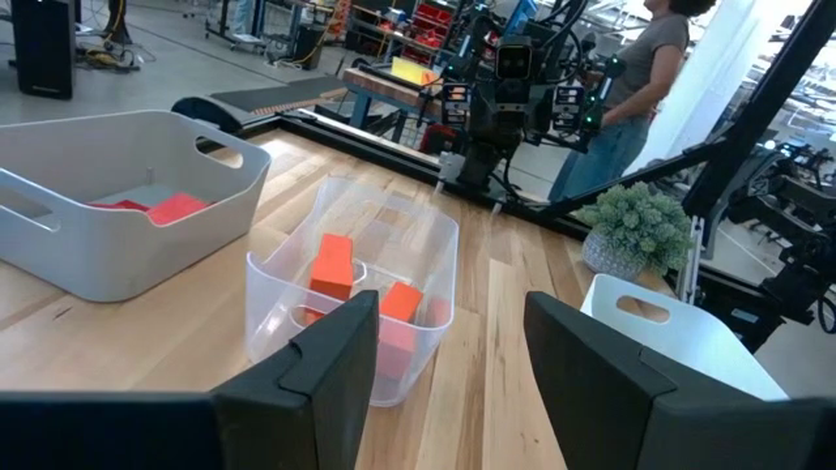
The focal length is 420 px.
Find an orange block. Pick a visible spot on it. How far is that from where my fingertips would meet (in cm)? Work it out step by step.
Where the fingertips would meet: at (460, 313), depth: about 11.0 cm
Orange block: at (332, 272), depth: about 30.7 cm
Forward = object depth - fingertip depth = 30.7 - 11.0 = 19.7 cm
Right of the fingertips: about -7.4 cm
Down from the fingertips: about 0.5 cm
Distance = sqrt(forward^2 + right^2 + down^2) = sqrt(19.7^2 + (-7.4)^2 + 0.5^2) = 21.0 cm
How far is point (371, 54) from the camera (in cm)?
374.6
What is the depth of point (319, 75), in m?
4.01
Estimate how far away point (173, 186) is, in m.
0.45
